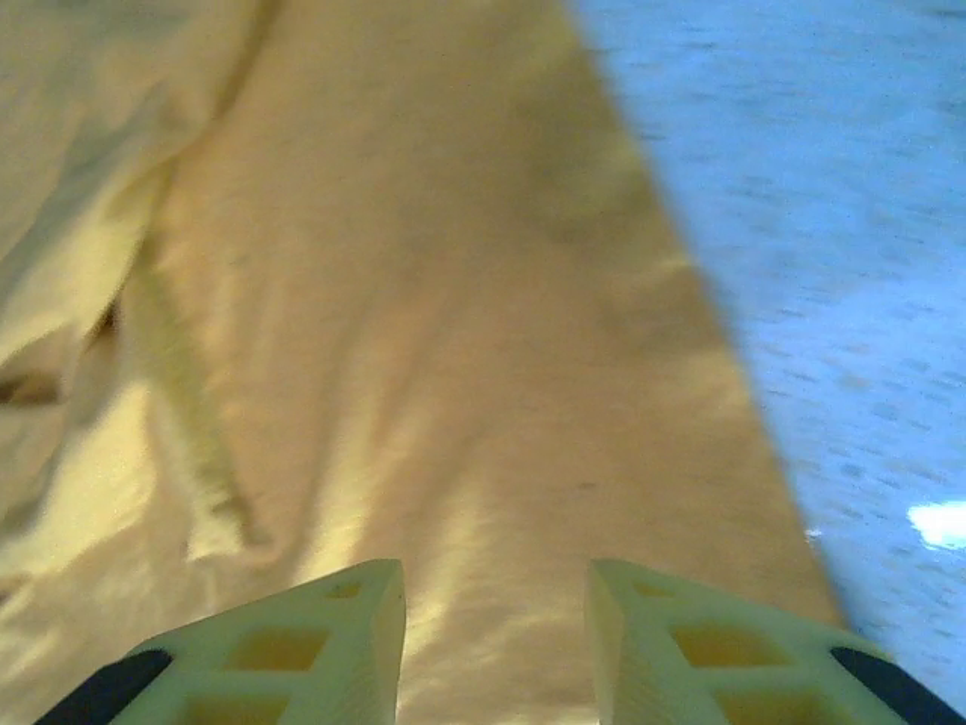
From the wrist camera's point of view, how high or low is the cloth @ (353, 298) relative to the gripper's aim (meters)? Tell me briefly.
I'd say 0.008 meters up.

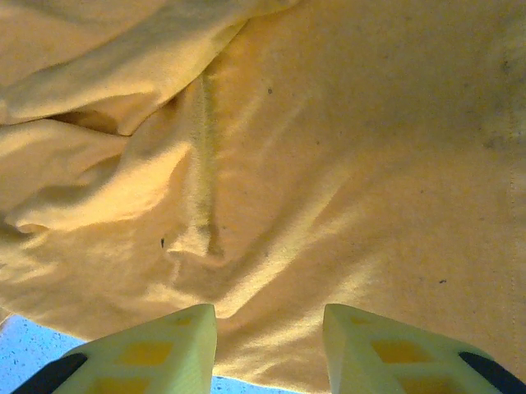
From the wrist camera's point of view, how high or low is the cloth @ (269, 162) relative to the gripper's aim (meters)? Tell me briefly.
I'd say 0.009 meters up.

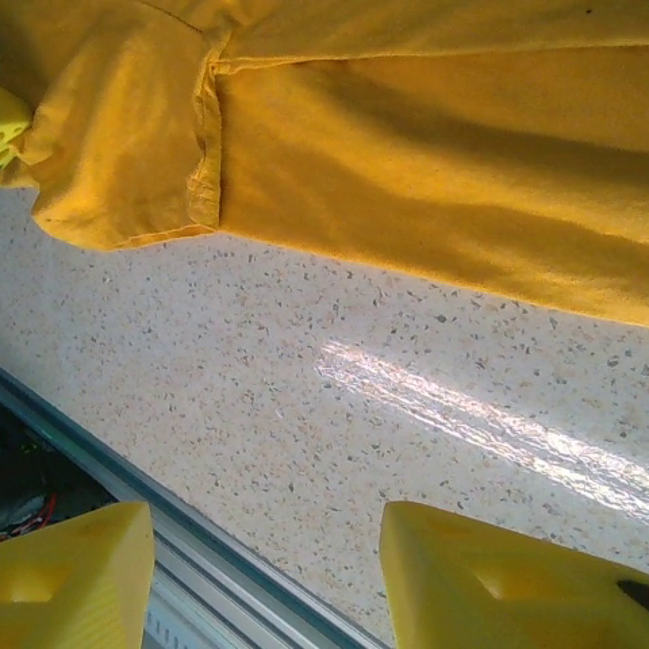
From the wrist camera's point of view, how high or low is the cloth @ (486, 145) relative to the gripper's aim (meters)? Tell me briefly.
I'd say 0.048 meters up.

